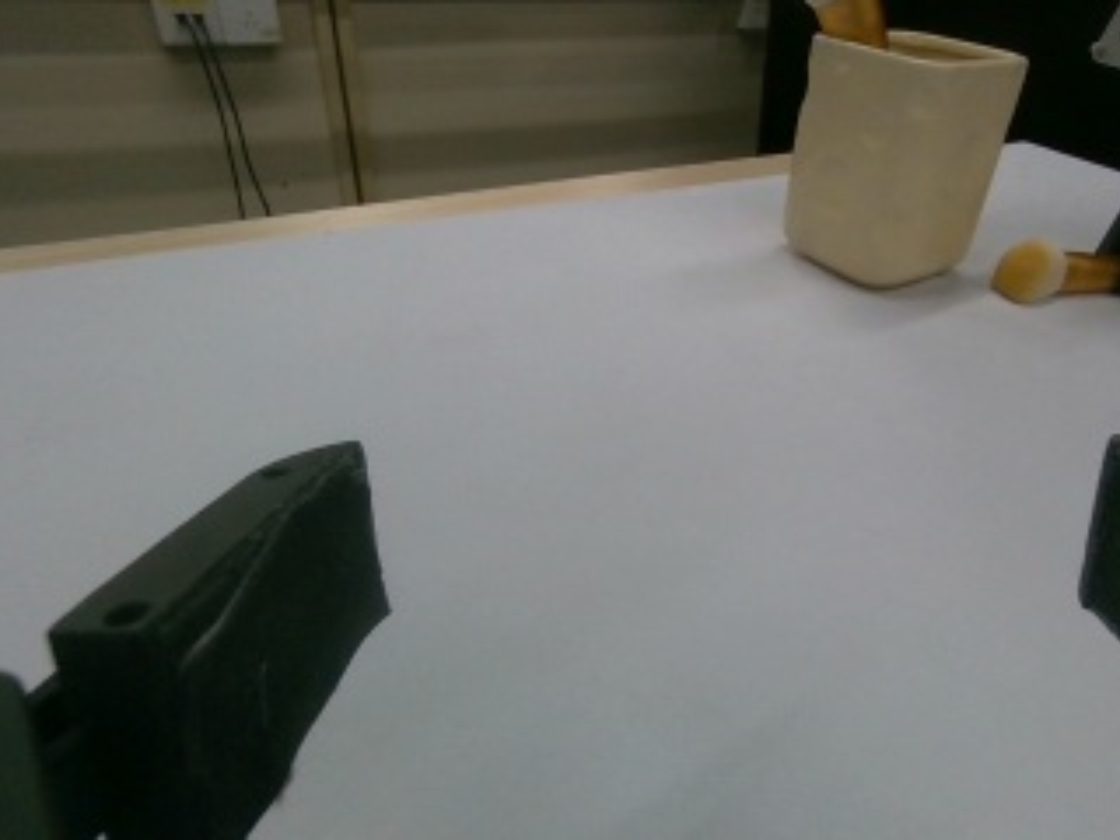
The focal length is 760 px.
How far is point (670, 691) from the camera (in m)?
0.184
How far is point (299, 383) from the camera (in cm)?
28.1
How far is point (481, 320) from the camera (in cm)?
33.1
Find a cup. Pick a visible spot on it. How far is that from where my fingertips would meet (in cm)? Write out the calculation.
Where the fingertips would meet: pixel (724, 464), depth ≈ 11.2 cm
Cup: pixel (908, 106), depth ≈ 33.1 cm
Ahead = object depth - fingertip depth = 33.1 - 11.2 = 21.9 cm
Right of the fingertips ≈ 10.2 cm
Down from the fingertips ≈ -14.4 cm
Straight-line distance = sqrt(ahead^2 + right^2 + down^2) = sqrt(21.9^2 + 10.2^2 + (-14.4)^2) = 28.1 cm
